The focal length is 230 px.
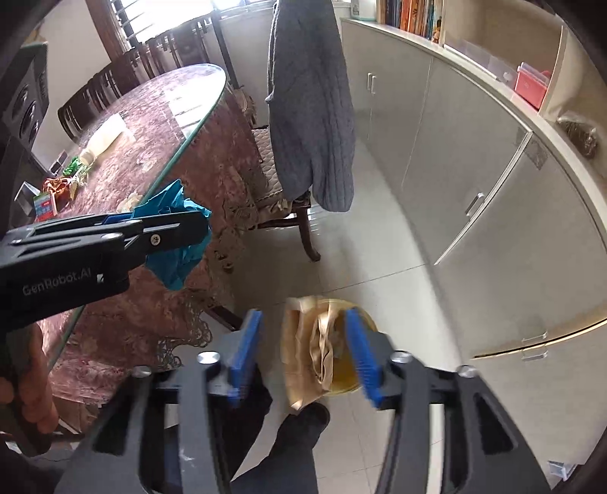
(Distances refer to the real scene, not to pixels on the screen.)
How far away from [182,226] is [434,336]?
990 mm

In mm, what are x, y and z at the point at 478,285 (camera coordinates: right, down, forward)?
(562, 96, 582)

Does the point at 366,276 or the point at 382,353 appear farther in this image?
the point at 366,276

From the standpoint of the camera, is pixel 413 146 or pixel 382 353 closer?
pixel 382 353

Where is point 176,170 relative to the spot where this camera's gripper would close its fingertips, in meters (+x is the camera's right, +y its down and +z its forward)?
(-0.178, -0.155, 0.150)

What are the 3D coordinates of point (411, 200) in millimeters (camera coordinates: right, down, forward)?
(489, -245, 940)

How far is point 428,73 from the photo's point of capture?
48.0 cm

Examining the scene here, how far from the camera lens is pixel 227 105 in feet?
1.257

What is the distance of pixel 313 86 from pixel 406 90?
1.944 ft

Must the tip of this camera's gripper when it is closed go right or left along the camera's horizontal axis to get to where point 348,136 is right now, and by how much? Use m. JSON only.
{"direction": "right", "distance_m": 0.093}

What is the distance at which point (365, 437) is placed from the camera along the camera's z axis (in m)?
0.667

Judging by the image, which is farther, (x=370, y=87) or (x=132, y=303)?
(x=370, y=87)

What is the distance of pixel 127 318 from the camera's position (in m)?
0.261

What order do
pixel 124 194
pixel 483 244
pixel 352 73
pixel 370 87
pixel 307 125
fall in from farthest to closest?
pixel 352 73 → pixel 370 87 → pixel 483 244 → pixel 307 125 → pixel 124 194

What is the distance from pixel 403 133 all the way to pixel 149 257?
39.05 inches

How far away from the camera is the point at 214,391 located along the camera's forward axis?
0.201 ft

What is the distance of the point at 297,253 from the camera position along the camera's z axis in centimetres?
105.0

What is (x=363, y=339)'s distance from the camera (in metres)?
0.088

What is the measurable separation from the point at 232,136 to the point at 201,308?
0.367 meters

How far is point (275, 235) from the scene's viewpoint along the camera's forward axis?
110.6cm

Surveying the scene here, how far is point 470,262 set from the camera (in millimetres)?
612

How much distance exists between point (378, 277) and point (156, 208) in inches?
36.99

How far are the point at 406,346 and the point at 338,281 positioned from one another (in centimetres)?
39.5

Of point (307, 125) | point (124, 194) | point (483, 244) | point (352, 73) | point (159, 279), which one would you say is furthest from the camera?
point (352, 73)

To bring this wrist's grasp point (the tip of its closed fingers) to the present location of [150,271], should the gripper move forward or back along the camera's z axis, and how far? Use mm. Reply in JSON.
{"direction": "forward", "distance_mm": 161}

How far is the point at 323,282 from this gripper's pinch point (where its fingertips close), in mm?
854

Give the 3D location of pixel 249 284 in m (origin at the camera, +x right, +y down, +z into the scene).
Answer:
(-0.234, 0.131, 1.009)
